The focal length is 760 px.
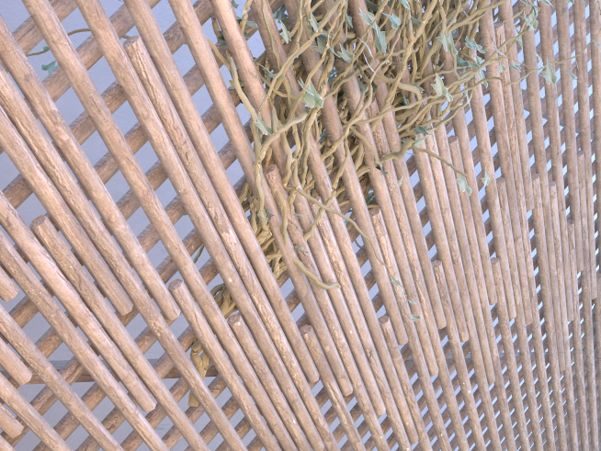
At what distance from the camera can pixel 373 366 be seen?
2.10m

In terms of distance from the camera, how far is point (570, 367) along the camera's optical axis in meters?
3.03

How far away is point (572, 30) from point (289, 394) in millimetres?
3416

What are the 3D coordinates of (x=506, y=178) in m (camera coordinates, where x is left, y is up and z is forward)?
(-0.58, 0.11, 2.40)

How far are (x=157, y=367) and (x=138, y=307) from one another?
18 cm

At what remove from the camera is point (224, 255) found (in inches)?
64.6

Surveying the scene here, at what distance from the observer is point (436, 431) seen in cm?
244

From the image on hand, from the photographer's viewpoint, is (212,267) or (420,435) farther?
(420,435)

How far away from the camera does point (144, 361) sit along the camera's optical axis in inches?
60.0

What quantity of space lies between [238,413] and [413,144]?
196 centimetres

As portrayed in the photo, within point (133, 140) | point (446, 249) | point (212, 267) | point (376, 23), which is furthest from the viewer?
point (446, 249)

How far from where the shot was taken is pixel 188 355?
11.0ft

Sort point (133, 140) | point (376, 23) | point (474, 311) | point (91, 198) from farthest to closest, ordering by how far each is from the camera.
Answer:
point (474, 311) > point (376, 23) > point (133, 140) > point (91, 198)

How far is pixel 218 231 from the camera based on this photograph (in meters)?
1.64

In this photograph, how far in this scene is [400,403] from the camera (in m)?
2.23

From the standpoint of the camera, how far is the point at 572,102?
100 inches

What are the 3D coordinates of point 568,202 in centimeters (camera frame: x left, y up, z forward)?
(-89, 6, 282)

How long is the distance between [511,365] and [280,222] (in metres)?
1.30

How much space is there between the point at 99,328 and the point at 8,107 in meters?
0.39

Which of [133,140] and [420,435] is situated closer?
[133,140]

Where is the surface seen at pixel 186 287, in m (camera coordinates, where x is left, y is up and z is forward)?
(0.23, -0.12, 1.58)

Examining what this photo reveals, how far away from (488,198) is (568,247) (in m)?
0.55

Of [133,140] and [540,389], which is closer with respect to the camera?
[133,140]
